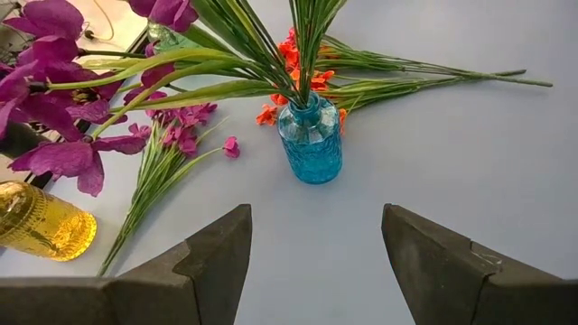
- L/R offset from the fingertips to the yellow vase at pixel (47, 228): Left: 27.7 cm
- fingertips to the blue vase at pixel (308, 123): 17.5 cm
- Cam-frame fingertip up/down to face the yellow vase at pixel (47, 228): Down
- remaining end effector advance to the yellow vase at pixel (47, 228): 17.6 cm
